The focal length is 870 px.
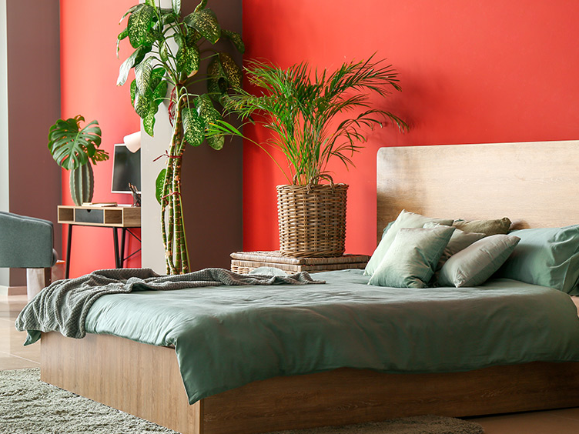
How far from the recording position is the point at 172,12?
18.1 feet

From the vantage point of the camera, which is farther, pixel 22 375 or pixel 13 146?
pixel 13 146

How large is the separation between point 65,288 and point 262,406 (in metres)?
1.21

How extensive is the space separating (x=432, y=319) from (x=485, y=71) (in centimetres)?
172

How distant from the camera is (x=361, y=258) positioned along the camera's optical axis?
4785 mm

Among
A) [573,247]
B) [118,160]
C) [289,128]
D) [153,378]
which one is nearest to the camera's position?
[153,378]

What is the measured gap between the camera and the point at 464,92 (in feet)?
14.6

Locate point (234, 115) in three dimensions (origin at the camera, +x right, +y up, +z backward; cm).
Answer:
(-37, 69, -591)

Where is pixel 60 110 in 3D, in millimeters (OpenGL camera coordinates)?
(-2181, 1015, -8281)

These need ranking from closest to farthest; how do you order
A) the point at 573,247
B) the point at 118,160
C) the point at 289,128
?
the point at 573,247 → the point at 289,128 → the point at 118,160

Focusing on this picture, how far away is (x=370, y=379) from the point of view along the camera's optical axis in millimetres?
3037

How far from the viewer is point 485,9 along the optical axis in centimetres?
435

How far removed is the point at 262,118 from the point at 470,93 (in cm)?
174

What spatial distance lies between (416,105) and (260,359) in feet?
7.77

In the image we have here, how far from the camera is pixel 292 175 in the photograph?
5336 millimetres

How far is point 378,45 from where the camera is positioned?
196 inches

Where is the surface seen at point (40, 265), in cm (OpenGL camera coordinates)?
(-183, -35, -638)

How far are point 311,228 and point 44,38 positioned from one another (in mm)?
4625

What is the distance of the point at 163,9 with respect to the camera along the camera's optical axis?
5559 mm

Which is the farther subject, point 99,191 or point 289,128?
point 99,191

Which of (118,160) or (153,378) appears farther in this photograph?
(118,160)

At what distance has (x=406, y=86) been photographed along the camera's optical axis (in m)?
4.79

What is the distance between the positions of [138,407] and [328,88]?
7.96ft
